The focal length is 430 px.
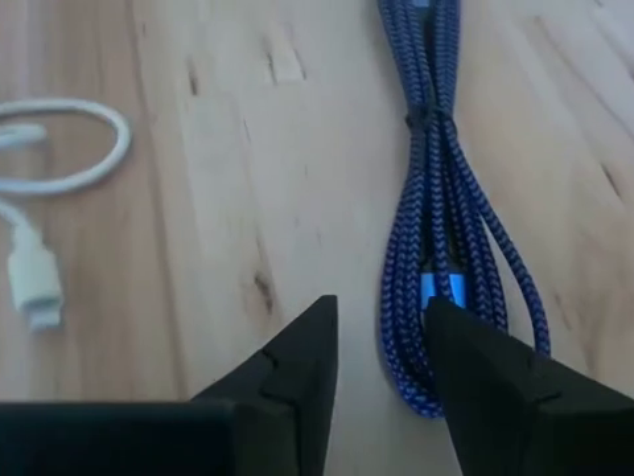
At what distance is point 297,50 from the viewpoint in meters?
0.153

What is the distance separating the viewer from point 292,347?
7.6cm

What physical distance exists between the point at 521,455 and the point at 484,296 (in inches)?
2.30

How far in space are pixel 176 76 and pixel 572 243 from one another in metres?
0.138

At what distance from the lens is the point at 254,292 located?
11.8 centimetres

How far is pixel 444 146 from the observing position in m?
0.131

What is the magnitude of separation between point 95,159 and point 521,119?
0.455ft

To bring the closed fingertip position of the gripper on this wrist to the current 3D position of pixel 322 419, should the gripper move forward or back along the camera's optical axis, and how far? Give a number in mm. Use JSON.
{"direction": "back", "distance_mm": 28}

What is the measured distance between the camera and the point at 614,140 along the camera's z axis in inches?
5.61

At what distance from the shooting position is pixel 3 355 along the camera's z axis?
11.0cm

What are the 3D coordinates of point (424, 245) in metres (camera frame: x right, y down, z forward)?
(0.031, 0.002, 0.121)

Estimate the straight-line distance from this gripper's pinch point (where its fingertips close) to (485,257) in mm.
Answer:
34

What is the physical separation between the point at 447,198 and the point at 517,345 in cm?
6.0

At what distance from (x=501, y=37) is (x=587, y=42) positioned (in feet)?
0.115

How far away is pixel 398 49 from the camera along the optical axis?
14.6 centimetres

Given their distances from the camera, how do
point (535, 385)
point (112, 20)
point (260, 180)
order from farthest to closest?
point (112, 20) > point (260, 180) > point (535, 385)

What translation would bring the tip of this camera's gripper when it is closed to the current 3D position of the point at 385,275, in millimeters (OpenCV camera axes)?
(2, -9, 9)

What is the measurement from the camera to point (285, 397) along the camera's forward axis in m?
0.060

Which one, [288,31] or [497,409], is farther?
[288,31]

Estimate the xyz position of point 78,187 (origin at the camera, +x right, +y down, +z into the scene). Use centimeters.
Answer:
(-6.9, -1.5, 12.9)

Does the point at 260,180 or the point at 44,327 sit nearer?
the point at 44,327

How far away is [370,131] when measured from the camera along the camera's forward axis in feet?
0.461

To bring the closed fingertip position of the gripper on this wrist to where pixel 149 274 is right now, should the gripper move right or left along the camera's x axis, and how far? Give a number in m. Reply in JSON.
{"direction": "left", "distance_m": 0.062}

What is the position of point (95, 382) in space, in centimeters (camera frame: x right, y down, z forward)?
(-5.4, 3.5, 10.8)

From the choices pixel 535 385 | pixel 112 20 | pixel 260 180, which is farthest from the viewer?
pixel 112 20

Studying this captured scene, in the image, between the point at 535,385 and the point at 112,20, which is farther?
the point at 112,20

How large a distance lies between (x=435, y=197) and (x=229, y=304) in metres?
0.065
